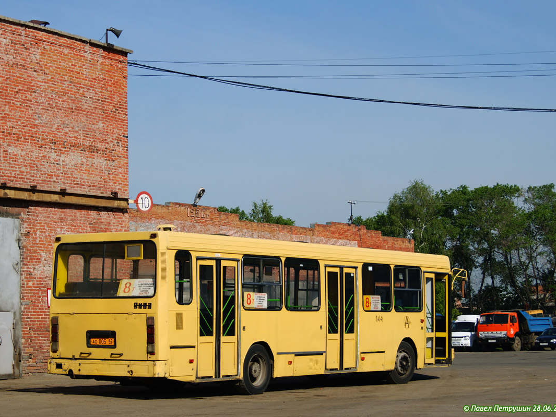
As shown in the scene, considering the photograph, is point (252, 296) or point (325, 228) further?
point (325, 228)

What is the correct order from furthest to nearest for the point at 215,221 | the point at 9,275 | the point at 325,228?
1. the point at 325,228
2. the point at 215,221
3. the point at 9,275

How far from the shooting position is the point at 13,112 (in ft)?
59.1

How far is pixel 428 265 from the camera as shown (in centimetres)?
1747

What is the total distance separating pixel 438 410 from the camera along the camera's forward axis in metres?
11.1

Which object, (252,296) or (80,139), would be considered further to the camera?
(80,139)

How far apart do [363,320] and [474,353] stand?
22.1 m

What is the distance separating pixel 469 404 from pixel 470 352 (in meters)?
26.5

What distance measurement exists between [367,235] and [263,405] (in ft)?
94.4

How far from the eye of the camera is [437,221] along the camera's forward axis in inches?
3043

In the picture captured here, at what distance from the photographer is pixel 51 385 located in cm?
1577

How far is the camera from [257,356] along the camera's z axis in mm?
13503

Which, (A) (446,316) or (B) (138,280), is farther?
(A) (446,316)

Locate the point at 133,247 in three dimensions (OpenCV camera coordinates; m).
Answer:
(-2.38, 0.65, 12.17)

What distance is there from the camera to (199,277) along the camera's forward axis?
1246 centimetres

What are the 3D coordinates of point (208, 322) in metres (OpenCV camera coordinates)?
(-1.19, 1.94, 12.55)

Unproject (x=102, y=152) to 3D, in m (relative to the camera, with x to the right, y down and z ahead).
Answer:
(-4.71, -1.51, 19.82)

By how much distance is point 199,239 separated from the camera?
12.5 meters

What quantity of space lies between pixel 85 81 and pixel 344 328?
9738 mm

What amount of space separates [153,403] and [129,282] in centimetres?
198

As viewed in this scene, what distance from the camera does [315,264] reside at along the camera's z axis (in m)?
14.7

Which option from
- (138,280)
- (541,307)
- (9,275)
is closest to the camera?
(138,280)

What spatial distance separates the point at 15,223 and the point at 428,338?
1032 cm
